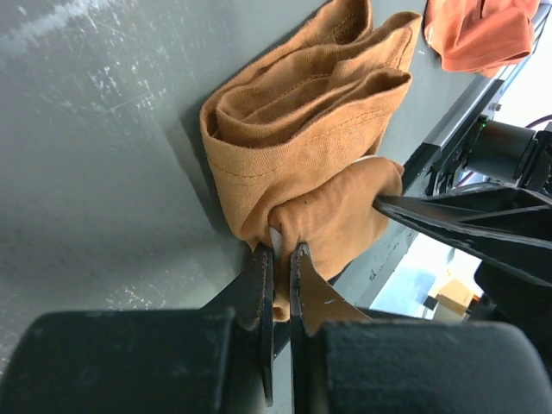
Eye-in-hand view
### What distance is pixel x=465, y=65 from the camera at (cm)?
24.8

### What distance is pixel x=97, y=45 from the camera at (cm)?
7.6

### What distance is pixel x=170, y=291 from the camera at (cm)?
12.9

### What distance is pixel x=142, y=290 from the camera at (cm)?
11.8

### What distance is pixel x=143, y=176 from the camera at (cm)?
10.0

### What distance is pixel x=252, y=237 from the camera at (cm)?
13.4

